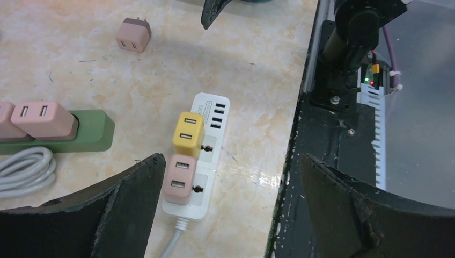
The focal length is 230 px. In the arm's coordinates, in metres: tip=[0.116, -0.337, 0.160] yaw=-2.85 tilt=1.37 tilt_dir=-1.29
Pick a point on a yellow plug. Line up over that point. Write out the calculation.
Yellow plug: at (188, 134)
Going straight down, the gripper lands at: (225, 204)
Offset right in the picture ≈ -0.041 m
Offset up in the picture ≈ 0.053 m
Picture right, in the arm's axes = (cos(yaw), sin(yaw)) = (cos(-2.85), sin(-2.85)) = (-0.958, -0.287)
Picture up, in the arm's axes = (-sin(yaw), cos(yaw)) = (0.287, -0.958)
Move = offset right * picture right + offset up * picture up = -0.041 * (-0.958, -0.287) + 0.053 * (0.287, -0.958) = (0.054, -0.039) m
Target = tip + move = (0.116, -0.337) + (0.054, -0.039) = (0.170, -0.376) m
Distance to move = sqrt(0.054^2 + (-0.039)^2) = 0.067 m
Already lined up (within 0.02 m)? 0.067 >= 0.02, so no
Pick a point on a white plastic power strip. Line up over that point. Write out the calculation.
White plastic power strip: at (211, 106)
Going straight down, the gripper lands at: (225, 204)
Offset right in the picture ≈ -0.021 m
Offset up in the picture ≈ 0.118 m
Picture right, in the arm's axes = (cos(yaw), sin(yaw)) = (cos(-2.85), sin(-2.85)) = (-0.958, -0.287)
Picture up, in the arm's axes = (-sin(yaw), cos(yaw)) = (0.287, -0.958)
Move = offset right * picture right + offset up * picture up = -0.021 * (-0.958, -0.287) + 0.118 * (0.287, -0.958) = (0.054, -0.107) m
Target = tip + move = (0.116, -0.337) + (0.054, -0.107) = (0.170, -0.444) m
Distance to move = sqrt(0.054^2 + (-0.107)^2) = 0.120 m
Already lined up (within 0.02 m)? 0.120 >= 0.02, so no
